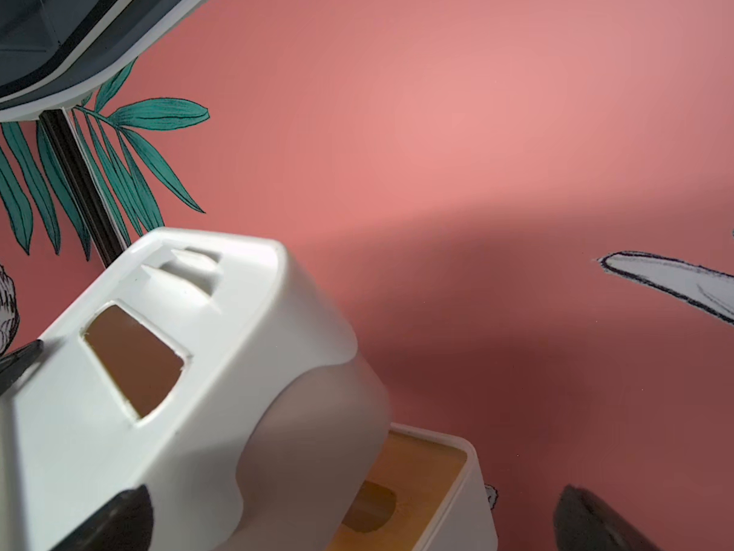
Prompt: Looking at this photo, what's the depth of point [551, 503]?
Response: Somewhere near 484 millimetres.

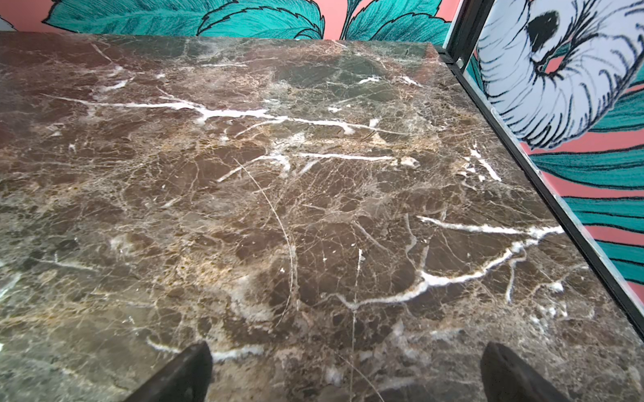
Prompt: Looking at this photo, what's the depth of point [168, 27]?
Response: Somewhere near 368 millimetres.

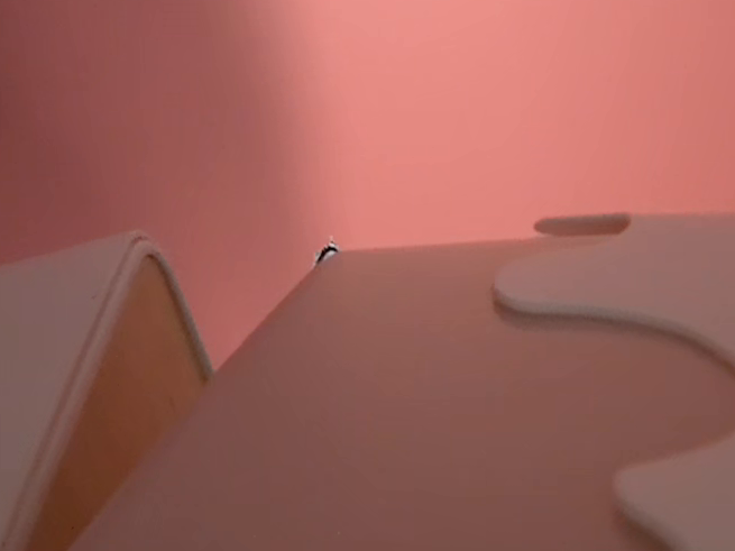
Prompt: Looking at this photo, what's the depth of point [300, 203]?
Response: Somewhere near 474 millimetres.

